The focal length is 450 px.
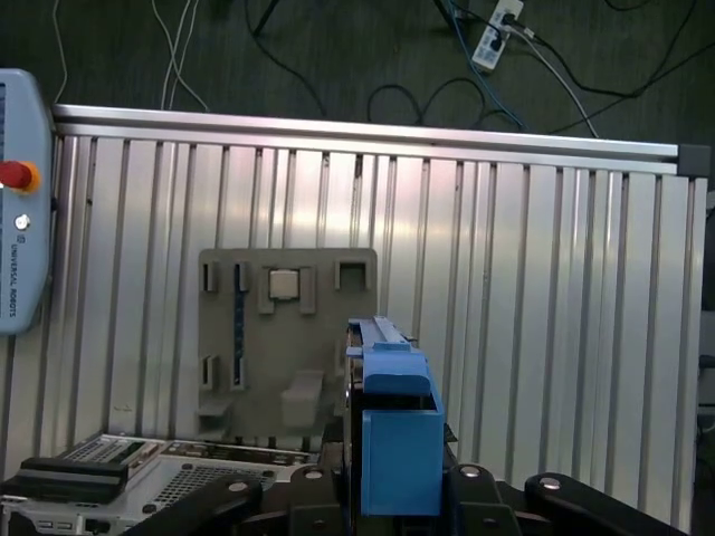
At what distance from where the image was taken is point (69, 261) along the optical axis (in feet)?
1.726

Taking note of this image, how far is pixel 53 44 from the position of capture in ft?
4.599

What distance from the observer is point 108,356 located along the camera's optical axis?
20.62 inches

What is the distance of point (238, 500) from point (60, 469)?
0.381 m

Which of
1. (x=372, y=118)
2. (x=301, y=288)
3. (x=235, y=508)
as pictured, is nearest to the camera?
(x=235, y=508)

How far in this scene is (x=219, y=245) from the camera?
1.728 feet

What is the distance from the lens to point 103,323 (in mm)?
524

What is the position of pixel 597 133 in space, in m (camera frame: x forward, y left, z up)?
(1.381, -0.761, 0.439)

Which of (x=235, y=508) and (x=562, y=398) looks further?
(x=562, y=398)

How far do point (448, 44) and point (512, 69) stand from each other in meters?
0.215

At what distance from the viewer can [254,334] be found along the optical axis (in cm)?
51.4

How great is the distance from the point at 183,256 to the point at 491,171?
0.381 metres

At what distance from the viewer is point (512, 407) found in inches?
20.48

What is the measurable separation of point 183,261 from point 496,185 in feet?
1.257

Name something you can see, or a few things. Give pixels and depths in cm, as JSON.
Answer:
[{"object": "slatted table", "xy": [536, 280], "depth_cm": 52.4}, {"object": "teach pendant", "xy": [17, 223], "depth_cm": 48.6}, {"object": "disk", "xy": [393, 441], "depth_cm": 11.1}]

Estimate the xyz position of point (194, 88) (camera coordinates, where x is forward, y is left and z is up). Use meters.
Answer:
(1.381, 0.502, 0.579)

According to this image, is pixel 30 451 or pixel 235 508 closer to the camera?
pixel 235 508

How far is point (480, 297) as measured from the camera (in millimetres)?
524
